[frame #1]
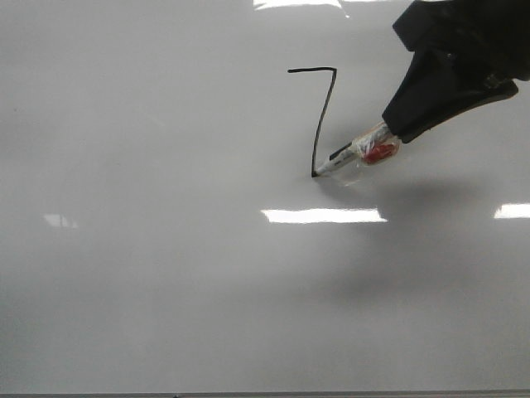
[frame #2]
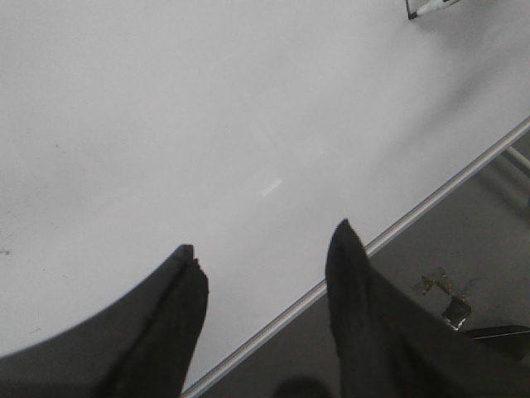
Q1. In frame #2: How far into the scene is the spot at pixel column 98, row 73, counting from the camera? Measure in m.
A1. 0.264 metres

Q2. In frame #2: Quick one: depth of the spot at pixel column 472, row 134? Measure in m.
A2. 0.445 metres

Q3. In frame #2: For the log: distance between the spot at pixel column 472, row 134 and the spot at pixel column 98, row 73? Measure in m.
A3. 0.380 metres

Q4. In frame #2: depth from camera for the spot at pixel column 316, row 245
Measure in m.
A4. 0.405 metres

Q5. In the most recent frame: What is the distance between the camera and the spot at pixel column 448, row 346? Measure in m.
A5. 0.071 metres

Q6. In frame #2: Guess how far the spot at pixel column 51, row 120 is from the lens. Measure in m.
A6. 0.262 metres

